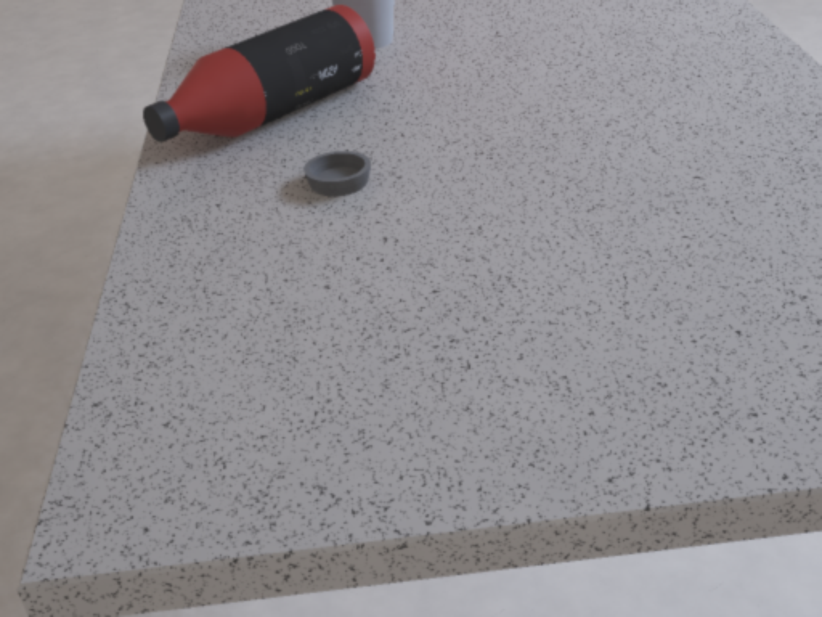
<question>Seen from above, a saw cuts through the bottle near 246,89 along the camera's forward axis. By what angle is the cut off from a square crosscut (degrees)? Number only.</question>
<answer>46</answer>
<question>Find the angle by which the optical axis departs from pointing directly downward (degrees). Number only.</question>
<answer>56</answer>
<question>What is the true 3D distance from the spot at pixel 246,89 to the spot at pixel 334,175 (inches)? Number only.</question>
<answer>4</answer>
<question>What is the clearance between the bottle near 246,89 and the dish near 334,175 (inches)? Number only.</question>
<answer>3</answer>
